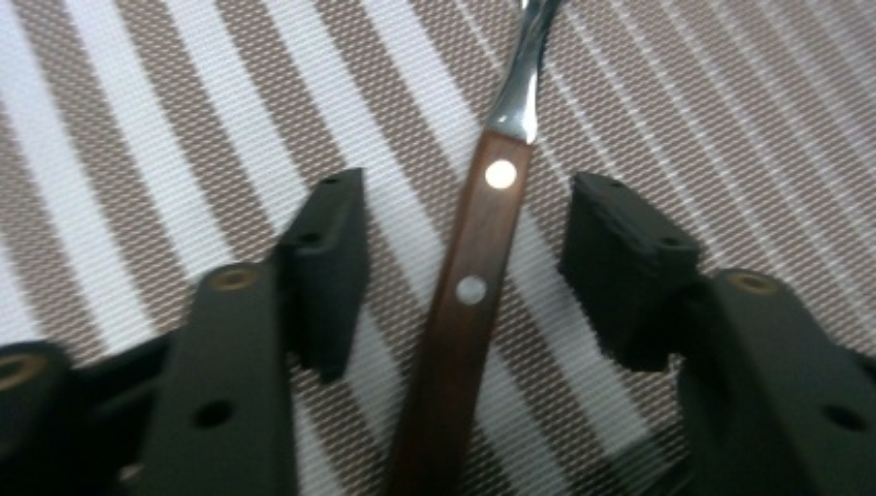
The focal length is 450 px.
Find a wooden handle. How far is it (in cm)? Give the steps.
Pixel: (430, 443)
Edges: (430, 311), (492, 326)
Size in pixels = √((492 - 430)² + (326 - 311)²) = 64 px
Physical size ≈ 1.3 cm
Distance = focal length · physical size / size in pixels = 450 · 1.3 / 64 = 9.1 cm
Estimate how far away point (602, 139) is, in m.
0.113
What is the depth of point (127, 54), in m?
0.111
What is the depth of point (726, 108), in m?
0.116
